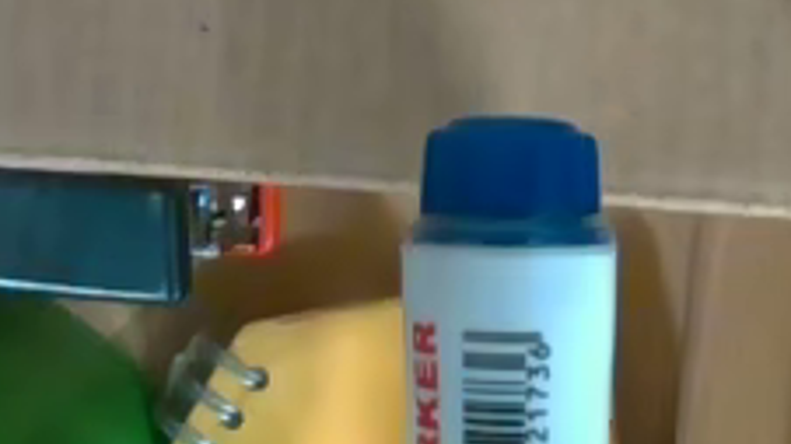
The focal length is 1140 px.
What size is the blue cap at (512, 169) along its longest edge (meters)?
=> 0.011 m
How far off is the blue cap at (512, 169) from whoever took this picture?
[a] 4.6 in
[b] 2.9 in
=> [b] 2.9 in
